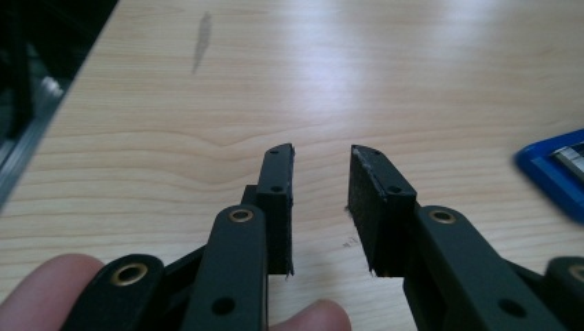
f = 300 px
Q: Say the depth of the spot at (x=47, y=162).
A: Close to 14.3 cm.
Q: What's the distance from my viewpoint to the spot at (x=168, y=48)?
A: Close to 21.3 cm.
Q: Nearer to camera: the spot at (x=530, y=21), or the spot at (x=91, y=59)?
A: It looks like the spot at (x=91, y=59) is nearer.
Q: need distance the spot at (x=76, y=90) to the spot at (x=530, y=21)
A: Straight line: 40.6 cm.
